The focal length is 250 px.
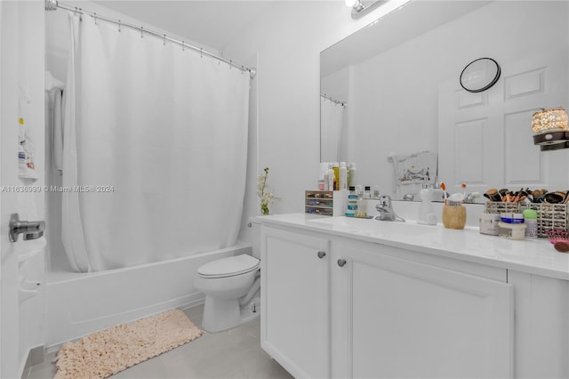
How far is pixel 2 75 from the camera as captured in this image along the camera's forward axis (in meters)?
0.51

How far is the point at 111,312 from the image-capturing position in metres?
1.69

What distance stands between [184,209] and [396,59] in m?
1.82

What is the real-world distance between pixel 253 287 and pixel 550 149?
1867 mm

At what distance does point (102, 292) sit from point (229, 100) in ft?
5.79

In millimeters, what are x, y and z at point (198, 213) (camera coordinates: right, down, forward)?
(-736, 202, 2168)

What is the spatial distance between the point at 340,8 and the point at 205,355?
2232mm

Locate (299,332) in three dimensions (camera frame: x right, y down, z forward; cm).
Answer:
(7, 63, 112)

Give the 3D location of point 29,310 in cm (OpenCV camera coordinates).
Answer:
(-135, 64, 133)

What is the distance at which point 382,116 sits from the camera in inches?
54.3

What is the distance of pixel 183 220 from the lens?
6.86 feet

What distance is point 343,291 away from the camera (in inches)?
37.2

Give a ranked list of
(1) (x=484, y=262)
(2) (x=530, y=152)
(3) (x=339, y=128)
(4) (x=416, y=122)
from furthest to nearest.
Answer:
1. (3) (x=339, y=128)
2. (4) (x=416, y=122)
3. (2) (x=530, y=152)
4. (1) (x=484, y=262)

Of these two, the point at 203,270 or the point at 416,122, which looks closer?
the point at 416,122

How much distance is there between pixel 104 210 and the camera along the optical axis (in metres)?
1.76

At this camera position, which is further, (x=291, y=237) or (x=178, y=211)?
(x=178, y=211)

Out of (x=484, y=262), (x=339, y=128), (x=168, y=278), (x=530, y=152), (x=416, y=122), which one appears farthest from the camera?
(x=168, y=278)

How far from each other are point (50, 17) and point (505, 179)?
9.81ft

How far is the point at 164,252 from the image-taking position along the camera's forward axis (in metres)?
2.00

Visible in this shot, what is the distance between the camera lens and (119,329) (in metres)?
1.66

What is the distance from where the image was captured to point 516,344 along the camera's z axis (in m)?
0.57

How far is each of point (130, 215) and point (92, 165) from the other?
422mm

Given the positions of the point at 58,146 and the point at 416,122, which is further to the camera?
the point at 58,146
